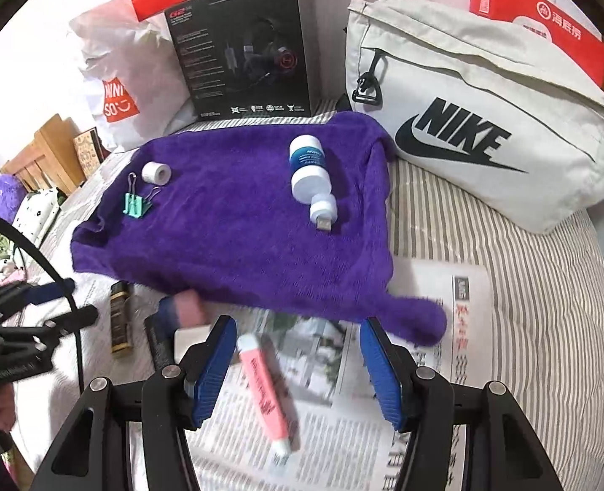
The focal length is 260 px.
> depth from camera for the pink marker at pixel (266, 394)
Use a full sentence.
Relative to the camera, the pink marker at pixel (266, 394) sits at a depth of 14.4 cm.
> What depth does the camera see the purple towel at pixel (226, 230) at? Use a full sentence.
The estimated depth of the purple towel at pixel (226, 230) from the camera is 24.0 cm.
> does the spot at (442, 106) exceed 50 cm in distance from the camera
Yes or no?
No.
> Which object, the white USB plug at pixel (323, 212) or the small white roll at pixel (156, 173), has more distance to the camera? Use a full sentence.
Comparing the white USB plug at pixel (323, 212) with the small white roll at pixel (156, 173), the object at greater depth is the small white roll.
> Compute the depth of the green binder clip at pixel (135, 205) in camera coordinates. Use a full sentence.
From the viewpoint of this photo, the green binder clip at pixel (135, 205) is 26.6 cm away.
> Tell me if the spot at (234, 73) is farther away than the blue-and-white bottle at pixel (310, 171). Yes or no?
Yes.
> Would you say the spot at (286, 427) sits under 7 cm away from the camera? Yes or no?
No.
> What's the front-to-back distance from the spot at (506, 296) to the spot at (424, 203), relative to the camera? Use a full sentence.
The front-to-back separation from the spot at (506, 296) back to the spot at (424, 203) is 7.0 cm.
